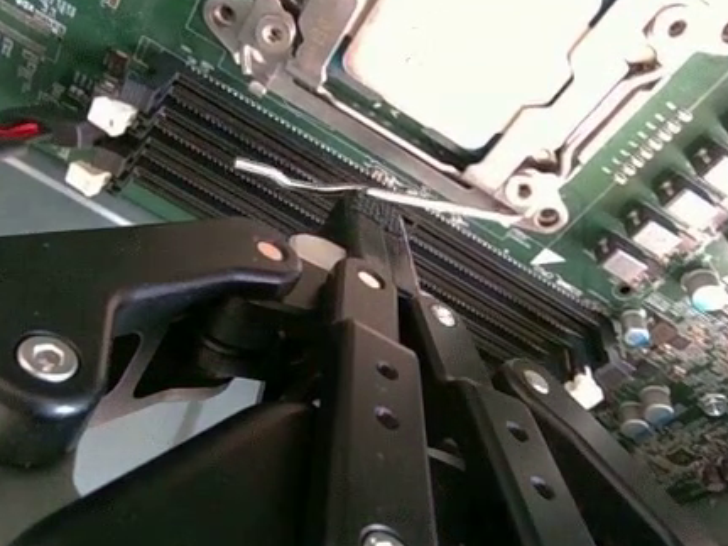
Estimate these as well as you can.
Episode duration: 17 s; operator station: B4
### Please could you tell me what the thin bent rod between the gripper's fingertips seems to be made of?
It seems to be made of shiny metal.

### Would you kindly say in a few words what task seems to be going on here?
Operating a CPU socket lever

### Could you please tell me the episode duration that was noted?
The noted episode duration is 17 s.

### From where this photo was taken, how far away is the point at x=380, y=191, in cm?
Around 17.3 centimeters

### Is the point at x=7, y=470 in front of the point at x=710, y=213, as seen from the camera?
Yes

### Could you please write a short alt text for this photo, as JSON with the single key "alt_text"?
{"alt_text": "Black robotic gripper holding a thin silvery lever over a green circuit board with black memory slots"}

